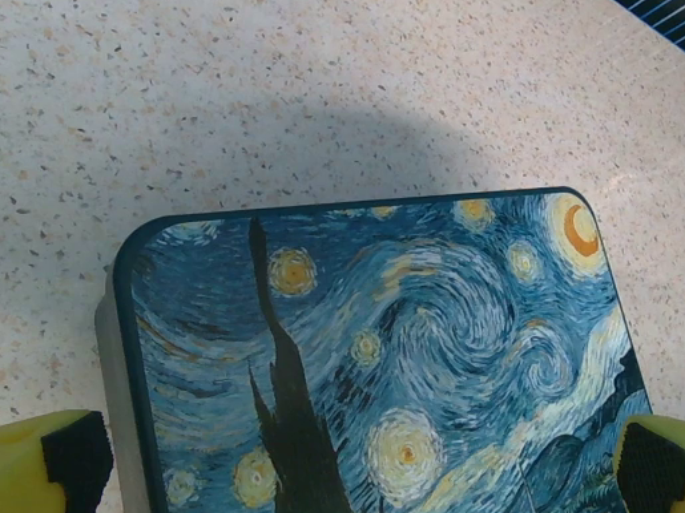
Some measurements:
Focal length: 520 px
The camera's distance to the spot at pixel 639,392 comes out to 187 mm.
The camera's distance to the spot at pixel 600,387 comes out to 176 mm.
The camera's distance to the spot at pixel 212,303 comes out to 116 mm.
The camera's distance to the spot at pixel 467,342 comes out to 150 mm.
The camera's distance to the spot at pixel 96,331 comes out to 170 mm.
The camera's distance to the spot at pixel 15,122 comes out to 173 mm.
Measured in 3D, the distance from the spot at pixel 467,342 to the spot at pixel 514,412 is 26 mm.
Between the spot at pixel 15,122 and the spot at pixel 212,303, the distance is 114 mm.
